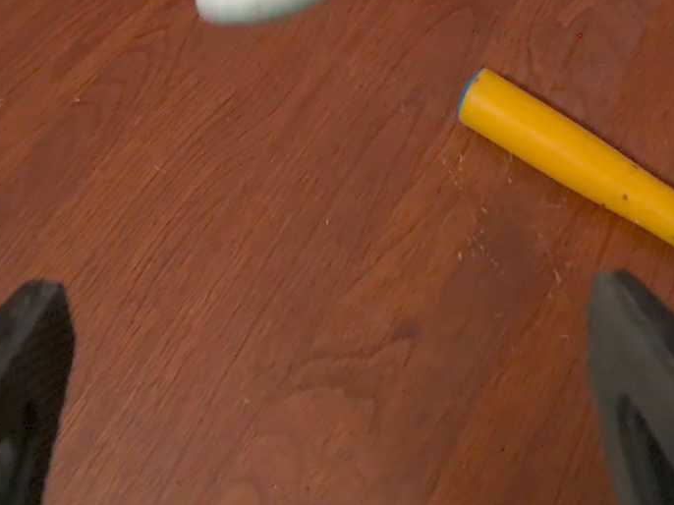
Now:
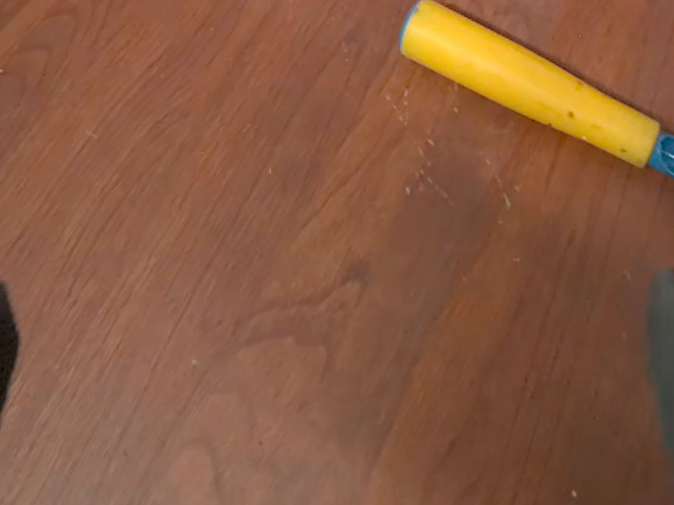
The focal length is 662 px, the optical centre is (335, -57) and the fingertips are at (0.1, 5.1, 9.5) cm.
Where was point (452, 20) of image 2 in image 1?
[510, 92]
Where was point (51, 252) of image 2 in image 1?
[117, 278]
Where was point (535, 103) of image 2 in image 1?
[590, 182]
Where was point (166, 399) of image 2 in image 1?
[219, 434]
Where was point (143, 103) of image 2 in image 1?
[209, 144]
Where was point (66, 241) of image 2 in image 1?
[131, 269]
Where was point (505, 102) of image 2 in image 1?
[560, 178]
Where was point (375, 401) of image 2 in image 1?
[421, 460]
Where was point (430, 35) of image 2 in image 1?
[489, 106]
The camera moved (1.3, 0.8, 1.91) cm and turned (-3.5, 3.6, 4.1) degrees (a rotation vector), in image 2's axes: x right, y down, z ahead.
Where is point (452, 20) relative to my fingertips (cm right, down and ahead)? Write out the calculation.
Match in image 1: (510, 92)
Lens distortion: small
With the camera's turn undone = (510, 92) rotated by (3.5, -3.6, -4.1) degrees = (473, 37)
Shift in x = 473 - 452 = 21 px
Pixels from centre = 473 - 335 = 138 px
Depth = (focal length * move right - pixels from centre * move ahead) / shift = (662 * 1.3 - 138 * 1.91) / 21 = (860.6 - 263.58) / 21 = 597.02 / 21 = 28.4 cm
Right of the camera ≈ 5.0 cm
Down from the camera ≈ 3.1 cm
Offset = (right, down, depth) - fingertips = (5.0, 3.1, 28.4) - (0.1, 5.1, 9.5) = (4.9, -2.0, 18.9) cm
Would the fingertips close on that exact spot? no
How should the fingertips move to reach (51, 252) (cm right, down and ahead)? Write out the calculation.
Match in image 1: (117, 278)
Lens distortion: small
With the camera's turn undone = (117, 278) rotated by (3.5, -3.6, -4.1) degrees = (100, 251)
Shift in x = 100 - 51 = 49 px
Pixels from centre = 100 - 335 = -235 px
Depth = (focal length * move right - pixels from centre * move ahead) / shift = (662 * 1.3 - (-235) * 1.91) / 49 = (860.6 - (-448.85)) / 49 = 1309.45 / 49 = 26.7 cm
Right of the camera ≈ -11.5 cm
Down from the camera ≈ 11.6 cm
Offset = (right, down, depth) - fingertips = (-11.5, 11.6, 26.7) - (0.1, 5.1, 9.5) = (-11.6, 6.5, 17.2) cm
Would the fingertips close on that exact spot? no
